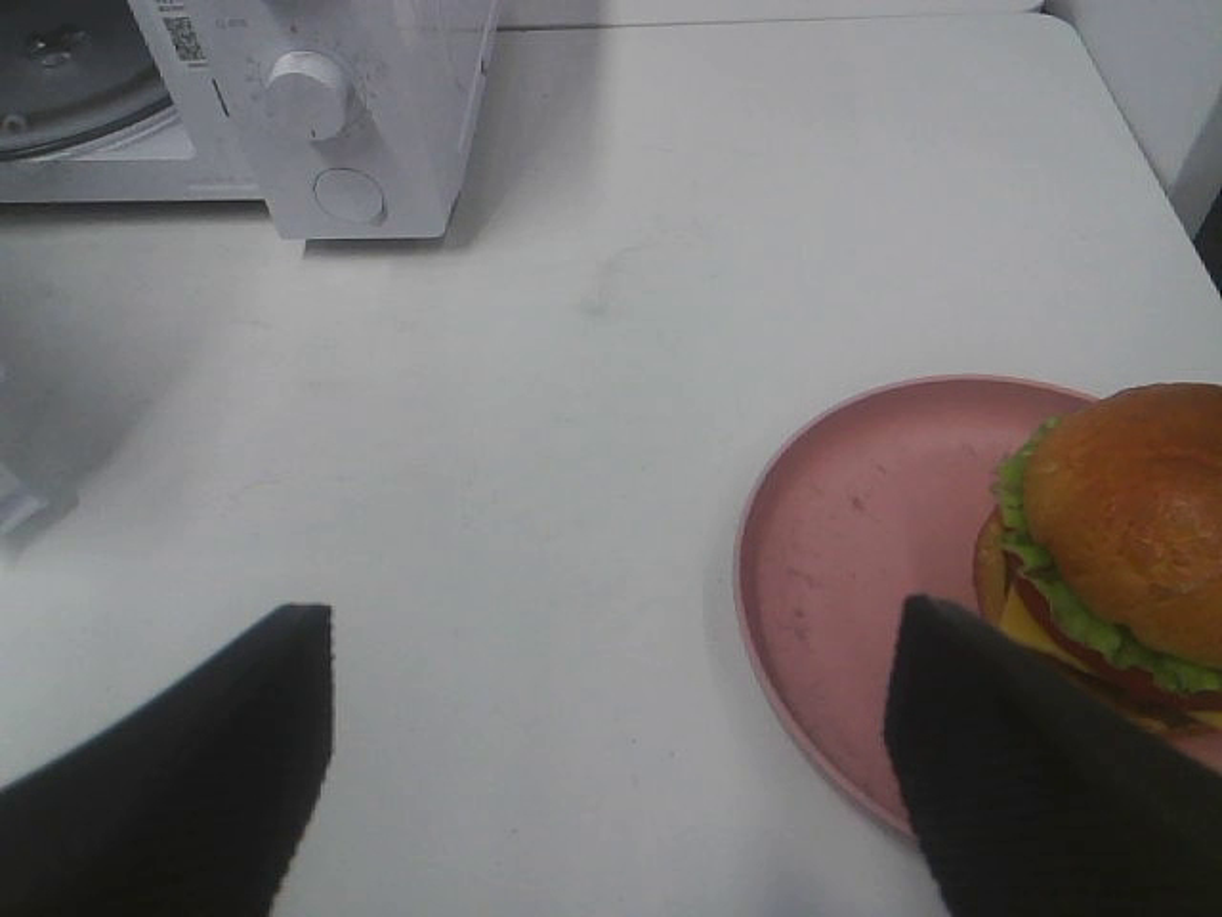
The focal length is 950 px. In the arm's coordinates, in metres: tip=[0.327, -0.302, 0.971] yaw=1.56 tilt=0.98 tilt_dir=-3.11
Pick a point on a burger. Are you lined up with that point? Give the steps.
Burger: pixel (1117, 545)
Where the gripper would land if it went straight down: below the image
Offset right in the image ≈ 0.137 m
Offset up in the image ≈ 0.081 m
Image right, in the arm's axes = (cos(yaw), sin(yaw)) = (cos(1.56), sin(1.56)) = (0.011, 1.000)
Image up, in the arm's axes = (-sin(yaw), cos(yaw)) = (-1.000, 0.011)
Move = offset right * image right + offset up * image up = 0.137 * (0.011, 1.000) + 0.081 * (-1.000, 0.011) = (-0.079, 0.138) m
Goal = tip + move = (0.327, -0.302) + (-0.079, 0.138) = (0.248, -0.164) m
Length of the move = sqrt((-0.079)^2 + 0.138^2) = 0.159 m
Lined up (within 0.02 m)? 0.159 >= 0.02, so no
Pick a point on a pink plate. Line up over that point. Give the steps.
Pink plate: pixel (860, 518)
Where the gripper would land if it went straight down: below the image
Offset right in the image ≈ 0.096 m
Offset up in the image ≈ 0.151 m
Image right, in the arm's axes = (cos(yaw), sin(yaw)) = (cos(1.56), sin(1.56)) = (0.011, 1.000)
Image up, in the arm's axes = (-sin(yaw), cos(yaw)) = (-1.000, 0.011)
Move = offset right * image right + offset up * image up = 0.096 * (0.011, 1.000) + 0.151 * (-1.000, 0.011) = (-0.150, 0.098) m
Goal = tip + move = (0.327, -0.302) + (-0.150, 0.098) = (0.177, -0.204) m
Length of the move = sqrt((-0.150)^2 + 0.098^2) = 0.179 m
Lined up to begin with (within 0.02 m)? 0.179 >= 0.02, so no
